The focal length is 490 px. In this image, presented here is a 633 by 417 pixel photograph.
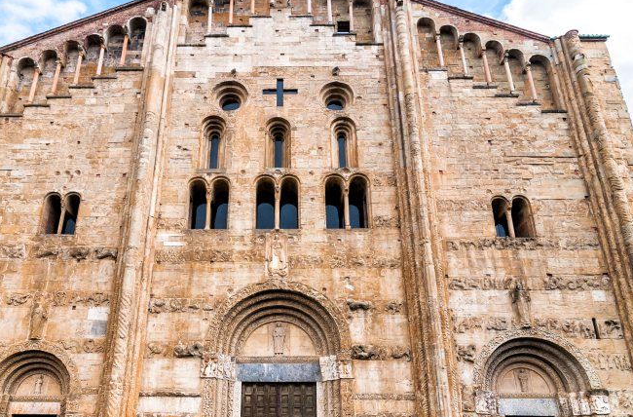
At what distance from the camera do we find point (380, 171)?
1492 centimetres

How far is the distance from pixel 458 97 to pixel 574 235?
5.44 meters

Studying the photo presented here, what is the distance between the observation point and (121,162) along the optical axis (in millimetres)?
14670

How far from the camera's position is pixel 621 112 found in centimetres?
1579

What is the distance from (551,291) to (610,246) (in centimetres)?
209

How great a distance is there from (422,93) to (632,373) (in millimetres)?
9700

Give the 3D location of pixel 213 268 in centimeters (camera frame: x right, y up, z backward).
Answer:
(-286, -166, -1329)

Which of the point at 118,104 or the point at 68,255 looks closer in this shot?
the point at 68,255

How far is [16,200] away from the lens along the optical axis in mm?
14087

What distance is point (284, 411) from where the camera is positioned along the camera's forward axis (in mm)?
12269

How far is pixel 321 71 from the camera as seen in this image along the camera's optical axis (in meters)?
16.5

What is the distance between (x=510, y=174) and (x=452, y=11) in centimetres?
651

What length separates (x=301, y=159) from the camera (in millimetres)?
15077

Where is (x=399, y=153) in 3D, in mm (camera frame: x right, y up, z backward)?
(2436, 1619, -14806)

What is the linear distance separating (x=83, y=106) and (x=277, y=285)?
8.82 metres

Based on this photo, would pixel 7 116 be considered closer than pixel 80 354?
No

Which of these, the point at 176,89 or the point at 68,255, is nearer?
the point at 68,255

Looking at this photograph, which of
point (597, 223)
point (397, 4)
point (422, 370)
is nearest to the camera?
point (422, 370)

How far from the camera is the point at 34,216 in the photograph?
1386 centimetres

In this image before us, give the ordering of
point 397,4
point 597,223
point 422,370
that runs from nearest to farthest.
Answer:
point 422,370 → point 597,223 → point 397,4

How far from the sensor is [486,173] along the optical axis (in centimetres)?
1513

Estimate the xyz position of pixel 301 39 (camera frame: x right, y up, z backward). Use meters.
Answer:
(-0.56, 5.77, -17.00)

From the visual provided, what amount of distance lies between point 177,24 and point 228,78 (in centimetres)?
290
